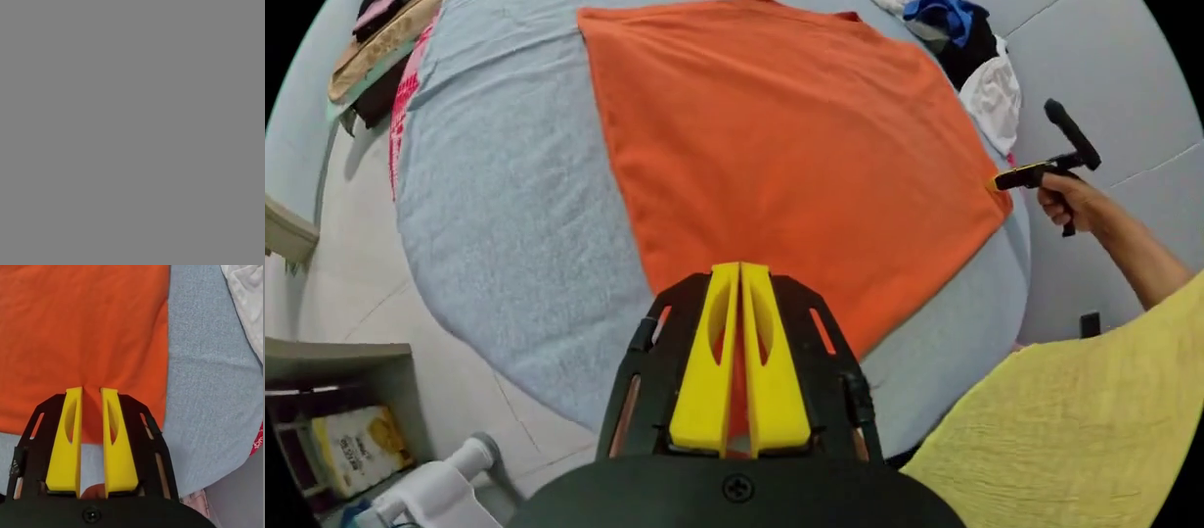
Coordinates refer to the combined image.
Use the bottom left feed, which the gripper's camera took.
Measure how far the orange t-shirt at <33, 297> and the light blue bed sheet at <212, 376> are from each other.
Approx. 29.2 cm
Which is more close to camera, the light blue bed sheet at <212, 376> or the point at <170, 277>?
The point at <170, 277>
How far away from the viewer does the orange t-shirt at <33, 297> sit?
Approx. 16.1 cm
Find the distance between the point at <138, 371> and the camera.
Approx. 20.3 cm
